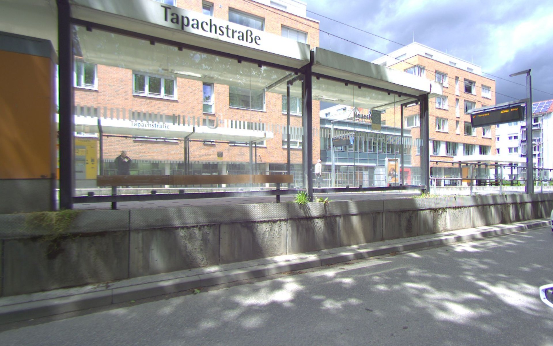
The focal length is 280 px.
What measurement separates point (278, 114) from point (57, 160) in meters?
21.0

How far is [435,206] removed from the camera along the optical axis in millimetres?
7063

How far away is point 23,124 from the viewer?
3.18 meters

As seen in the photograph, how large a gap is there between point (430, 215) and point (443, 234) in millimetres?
573

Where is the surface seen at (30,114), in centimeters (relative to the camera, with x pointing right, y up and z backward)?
(-282, 66, -322)

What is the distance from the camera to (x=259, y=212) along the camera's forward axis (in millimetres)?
4582

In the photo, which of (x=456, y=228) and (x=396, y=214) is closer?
(x=396, y=214)

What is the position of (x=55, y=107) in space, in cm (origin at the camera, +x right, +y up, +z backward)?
(-262, 76, -332)

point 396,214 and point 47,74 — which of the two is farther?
point 396,214

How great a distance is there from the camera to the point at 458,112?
37588 millimetres

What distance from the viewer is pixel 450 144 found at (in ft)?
122

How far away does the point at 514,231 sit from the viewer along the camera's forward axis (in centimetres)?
784

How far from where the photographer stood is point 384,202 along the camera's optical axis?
6107 mm

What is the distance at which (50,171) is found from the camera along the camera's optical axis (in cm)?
350

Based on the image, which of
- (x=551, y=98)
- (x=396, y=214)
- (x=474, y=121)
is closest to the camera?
(x=396, y=214)

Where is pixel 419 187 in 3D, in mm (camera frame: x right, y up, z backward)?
(3438, -289, -6915)

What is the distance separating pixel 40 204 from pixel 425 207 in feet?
23.7

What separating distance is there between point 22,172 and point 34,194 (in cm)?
26

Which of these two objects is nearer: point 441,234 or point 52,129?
point 52,129

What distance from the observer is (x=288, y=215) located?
487cm

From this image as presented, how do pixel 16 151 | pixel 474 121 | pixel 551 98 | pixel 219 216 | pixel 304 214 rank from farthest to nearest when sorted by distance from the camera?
pixel 551 98 > pixel 474 121 > pixel 304 214 > pixel 219 216 > pixel 16 151

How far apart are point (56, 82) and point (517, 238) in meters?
9.47

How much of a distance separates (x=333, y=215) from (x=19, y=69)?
487cm
